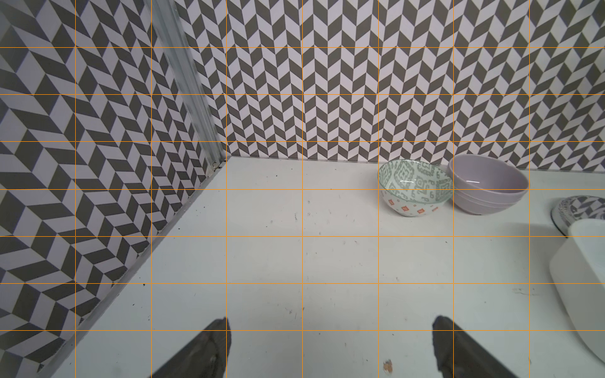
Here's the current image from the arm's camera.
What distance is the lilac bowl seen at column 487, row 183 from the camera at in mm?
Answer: 398 millimeters
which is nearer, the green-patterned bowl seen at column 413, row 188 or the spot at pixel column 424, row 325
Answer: the spot at pixel column 424, row 325
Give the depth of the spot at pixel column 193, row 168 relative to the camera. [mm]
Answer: 496 millimeters
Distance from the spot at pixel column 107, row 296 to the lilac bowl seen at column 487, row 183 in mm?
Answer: 634 millimeters
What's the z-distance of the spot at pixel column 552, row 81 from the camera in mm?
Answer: 398 millimeters
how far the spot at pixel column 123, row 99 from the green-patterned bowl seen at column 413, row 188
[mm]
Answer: 498 millimeters
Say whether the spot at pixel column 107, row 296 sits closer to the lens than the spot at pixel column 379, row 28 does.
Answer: yes
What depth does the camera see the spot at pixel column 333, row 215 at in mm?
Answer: 370 millimeters
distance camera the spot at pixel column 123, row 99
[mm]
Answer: 324 millimeters
